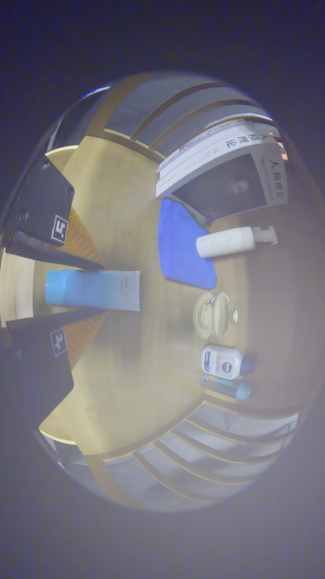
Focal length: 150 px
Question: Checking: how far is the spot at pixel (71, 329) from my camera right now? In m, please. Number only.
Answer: 0.072

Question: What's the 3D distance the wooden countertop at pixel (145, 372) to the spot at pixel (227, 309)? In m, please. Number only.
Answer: 0.175

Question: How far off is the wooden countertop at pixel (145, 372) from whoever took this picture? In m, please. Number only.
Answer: 0.175

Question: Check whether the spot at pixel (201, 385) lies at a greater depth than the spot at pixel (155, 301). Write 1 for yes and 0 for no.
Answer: 1

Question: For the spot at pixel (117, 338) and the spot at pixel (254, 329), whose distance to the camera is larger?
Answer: spot at pixel (254, 329)

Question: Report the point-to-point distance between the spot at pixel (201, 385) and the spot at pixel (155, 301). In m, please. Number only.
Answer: 0.241

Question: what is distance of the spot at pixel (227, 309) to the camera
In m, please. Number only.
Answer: 0.222

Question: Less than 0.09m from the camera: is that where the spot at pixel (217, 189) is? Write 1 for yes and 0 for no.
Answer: 0

